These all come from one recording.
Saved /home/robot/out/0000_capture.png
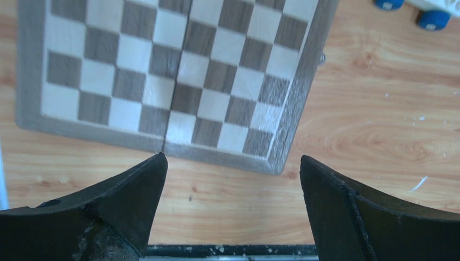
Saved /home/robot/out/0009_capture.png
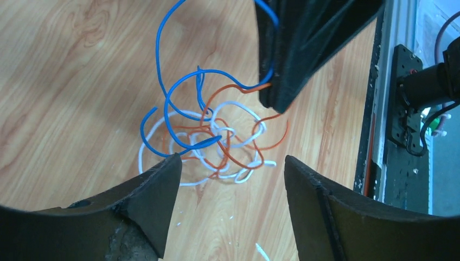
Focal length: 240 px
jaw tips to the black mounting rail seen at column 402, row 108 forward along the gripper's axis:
19.8 centimeters
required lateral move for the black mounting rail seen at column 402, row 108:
right
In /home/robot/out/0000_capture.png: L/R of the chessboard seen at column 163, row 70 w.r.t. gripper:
left
